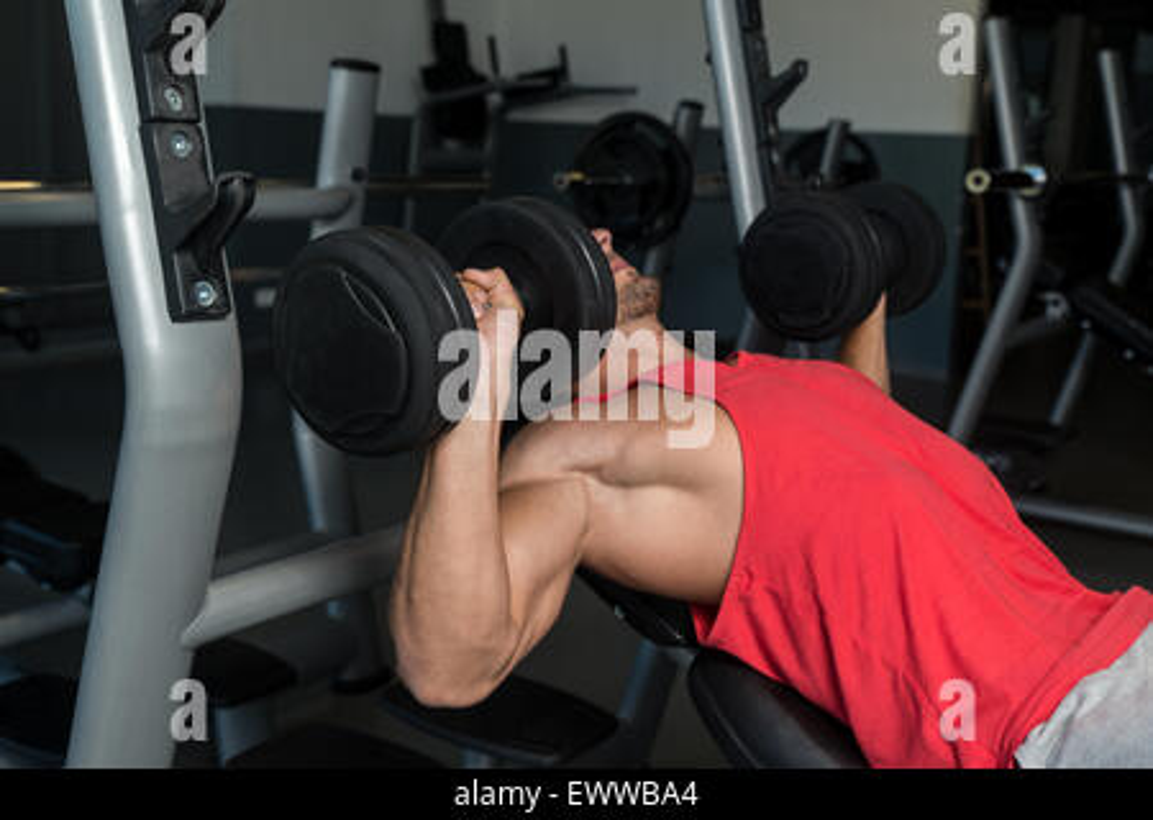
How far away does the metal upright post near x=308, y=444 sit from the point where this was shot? 2.40 m.
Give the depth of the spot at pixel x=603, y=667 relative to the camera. 2.93 m.
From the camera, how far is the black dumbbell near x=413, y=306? 1.42 m.
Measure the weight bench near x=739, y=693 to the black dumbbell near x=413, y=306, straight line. 0.52 m.
